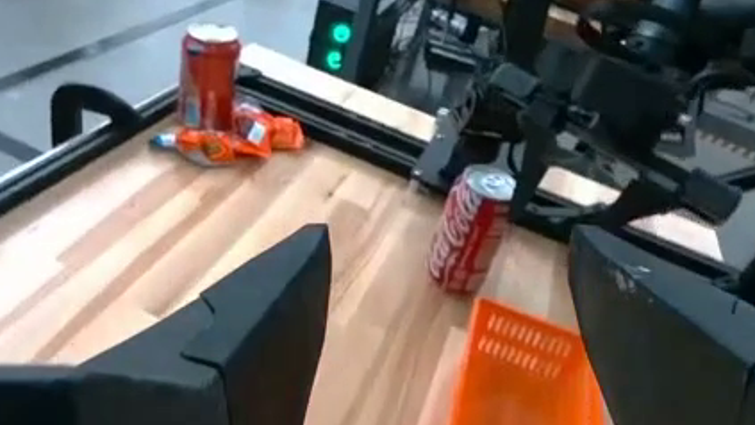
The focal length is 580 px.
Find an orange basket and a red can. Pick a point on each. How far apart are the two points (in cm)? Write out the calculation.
Orange basket: pixel (529, 420), depth ≈ 48.5 cm
Red can: pixel (477, 206), depth ≈ 53.4 cm
Difference across the image ≈ 18.1 cm
Depth difference = 53.4 - 48.5 = 4.9 cm
Total distance = √(difference across the image² + depth difference²) = √(18.1² + 4.9²) = 18.8 cm
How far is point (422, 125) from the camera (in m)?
0.850
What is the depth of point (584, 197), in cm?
81.1
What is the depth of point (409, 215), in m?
0.680
